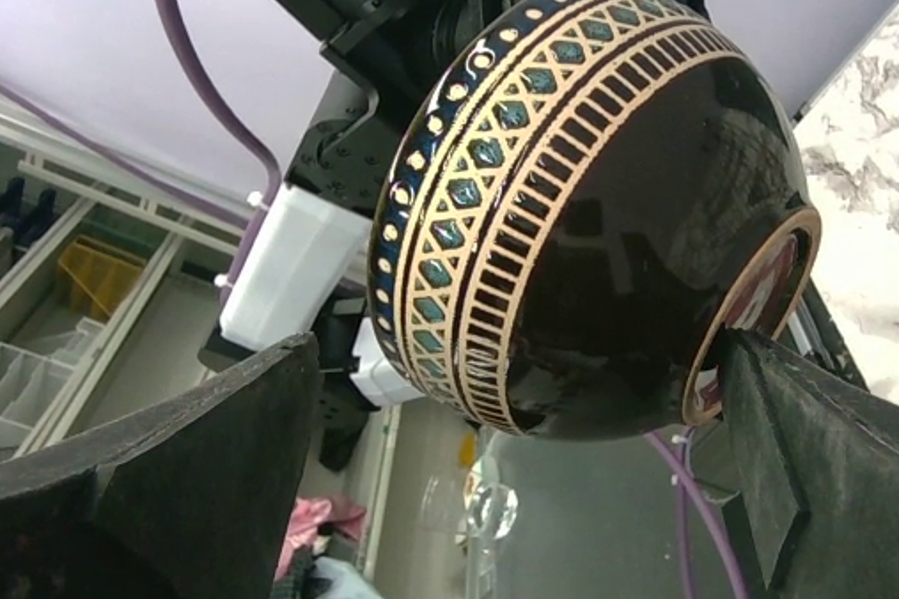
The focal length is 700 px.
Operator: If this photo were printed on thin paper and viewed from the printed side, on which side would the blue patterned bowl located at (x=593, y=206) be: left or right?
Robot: right
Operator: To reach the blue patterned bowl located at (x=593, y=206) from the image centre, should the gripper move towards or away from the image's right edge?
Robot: towards
